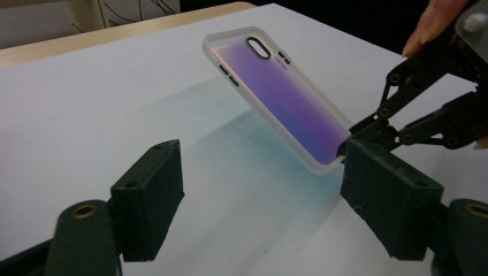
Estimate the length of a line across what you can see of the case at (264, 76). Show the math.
True span ≈ 14.4 cm
Edge pixels: (223, 32), (336, 152)
Span in the image = √((336 − 223)² + (152 − 32)²) = 165 px
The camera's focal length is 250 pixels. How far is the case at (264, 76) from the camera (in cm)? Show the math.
Depth = focal length × true span / span in the image = 250 × 14.4 / 165 = 21.8 cm
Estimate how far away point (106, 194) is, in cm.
19.6
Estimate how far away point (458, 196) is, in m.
0.244
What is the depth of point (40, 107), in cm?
25.5
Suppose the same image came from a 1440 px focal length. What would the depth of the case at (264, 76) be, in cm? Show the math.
Depth = focal length × true span / span in the image = 1440 × 14.4 / 165 = 125.7 cm
